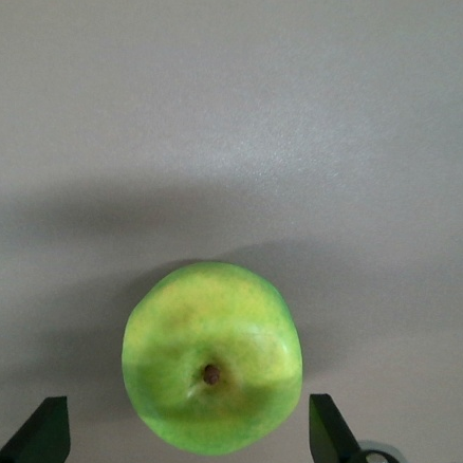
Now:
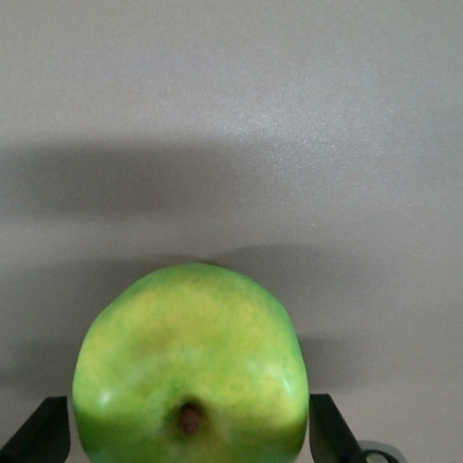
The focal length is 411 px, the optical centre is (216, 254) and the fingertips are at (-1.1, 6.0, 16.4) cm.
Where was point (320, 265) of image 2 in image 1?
[304, 255]
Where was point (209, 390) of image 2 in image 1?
[223, 348]
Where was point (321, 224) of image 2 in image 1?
[300, 221]
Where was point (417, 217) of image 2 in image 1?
[375, 206]
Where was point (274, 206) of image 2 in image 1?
[260, 212]
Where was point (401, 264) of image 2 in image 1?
[369, 246]
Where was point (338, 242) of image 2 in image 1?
[316, 234]
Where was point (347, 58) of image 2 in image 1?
[301, 91]
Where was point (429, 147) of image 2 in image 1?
[376, 150]
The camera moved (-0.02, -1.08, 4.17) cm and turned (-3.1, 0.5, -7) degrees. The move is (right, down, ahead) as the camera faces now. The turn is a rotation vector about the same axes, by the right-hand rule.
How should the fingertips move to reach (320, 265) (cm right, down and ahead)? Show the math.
Match in image 1: (304, 255)
Lens distortion: small
Corrected for the turn = (304, 255) rotated by (3.1, -0.5, 7) degrees = (301, 243)
Disparity in y = 243 − 265 = -22 px
Pixels from centre = 243 − 254 = -11 px
Depth = (focal length × move down − pixels from centre × move ahead) ÷ disparity = (411 × (-1.08) − (-11) × 4.17) ÷ (-22) = (-443.88 − (-45.87)) ÷ (-22) = -398.01 ÷ (-22) = 18.1 cm
Right of the camera = (x − centre x) × depth ÷ focal length = (320 − 216) × 18.1 ÷ 411 = 4.6 cm
Down from the camera = (y − centre y) × depth ÷ focal length = (265 − 254) × 18.1 ÷ 411 = 0.5 cm
From the fingertips = (right, down, depth) − fingertips = (4.6, 0.5, 18.1) − (-1.1, 6.0, 16.4) = (5.7, -5.5, 1.7) cm
If I closed now, would that point be between the fingertips? no
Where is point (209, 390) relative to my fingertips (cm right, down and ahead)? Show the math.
Match in image 1: (223, 348)
Lens distortion: small
Corrected for the turn = (223, 348) rotated by (3.1, -0.5, 7) degrees = (209, 325)
Disparity in y = 325 − 390 = -65 px
Pixels from centre = 325 − 254 = 71 px
Depth = (focal length × move down − pixels from centre × move ahead) ÷ disparity = (411 × (-1.08) − 71 × 4.17) ÷ (-65) = (-443.88 − 296.07) ÷ (-65) = -739.95 ÷ (-65) = 11.4 cm
Right of the camera = (x − centre x) × depth ÷ focal length = (209 − 216) × 11.4 ÷ 411 = -0.2 cm
Down from the camera = (y − centre y) × depth ÷ focal length = (390 − 254) × 11.4 ÷ 411 = 3.8 cm
From the fingertips = (right, down, depth) − fingertips = (-0.2, 3.8, 11.4) − (-1.1, 6.0, 16.4) = (0.9, -2.2, -5.0) cm
If I closed now, would that point be between the fingertips? no
